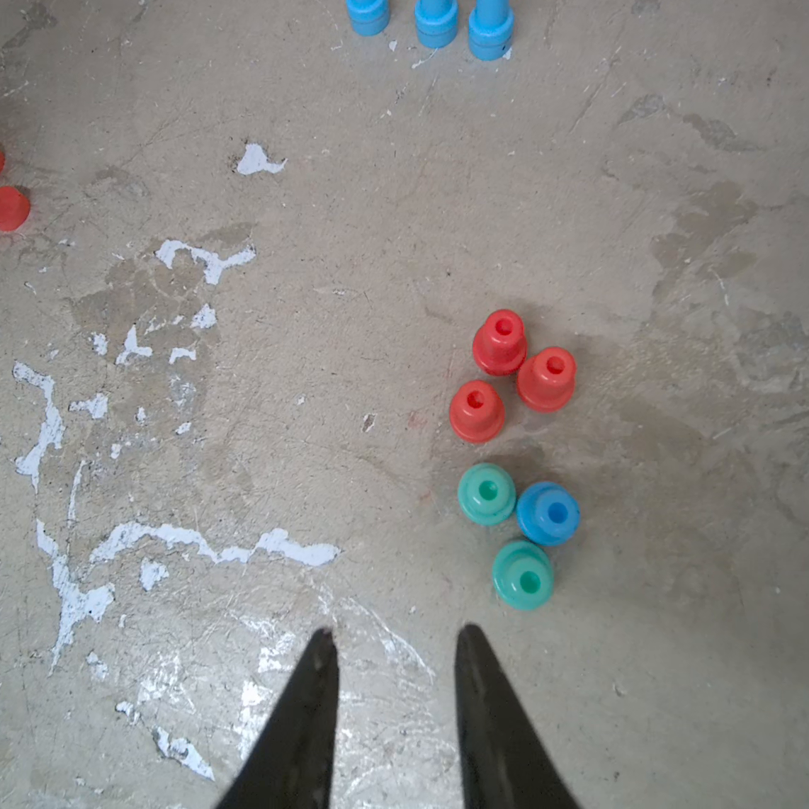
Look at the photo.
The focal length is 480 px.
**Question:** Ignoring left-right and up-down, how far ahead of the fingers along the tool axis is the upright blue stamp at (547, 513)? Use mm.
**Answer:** 86 millimetres

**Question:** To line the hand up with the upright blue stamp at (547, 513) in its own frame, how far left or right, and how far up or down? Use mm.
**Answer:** right by 60 millimetres, down by 40 millimetres

